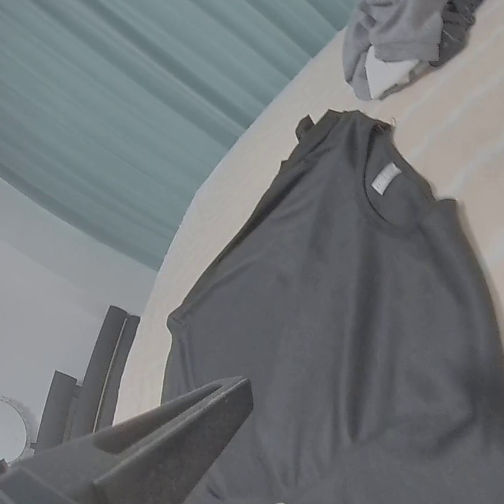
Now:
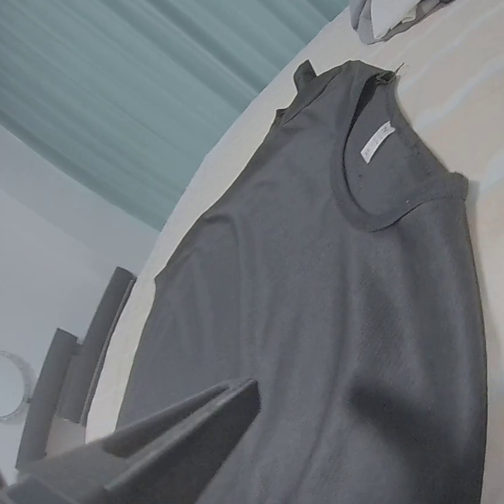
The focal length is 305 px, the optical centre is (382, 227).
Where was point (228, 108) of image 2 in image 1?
[215, 145]
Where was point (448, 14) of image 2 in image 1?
[440, 81]
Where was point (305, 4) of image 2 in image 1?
[285, 40]
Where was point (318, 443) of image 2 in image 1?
[391, 456]
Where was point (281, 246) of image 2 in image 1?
[320, 302]
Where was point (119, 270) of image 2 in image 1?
[113, 309]
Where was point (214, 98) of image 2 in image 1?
[201, 135]
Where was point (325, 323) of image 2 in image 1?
[380, 368]
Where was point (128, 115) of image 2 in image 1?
[115, 154]
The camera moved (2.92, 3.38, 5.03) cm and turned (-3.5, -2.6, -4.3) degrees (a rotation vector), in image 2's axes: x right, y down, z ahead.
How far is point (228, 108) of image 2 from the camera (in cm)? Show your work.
In image 1: (215, 145)
Lens distortion: too large to triangulate
Depth by eye ≈ 164.6 cm
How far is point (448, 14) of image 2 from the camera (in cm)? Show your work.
In image 1: (440, 81)
Lens distortion: too large to triangulate
Depth by eye ≈ 27.1 cm
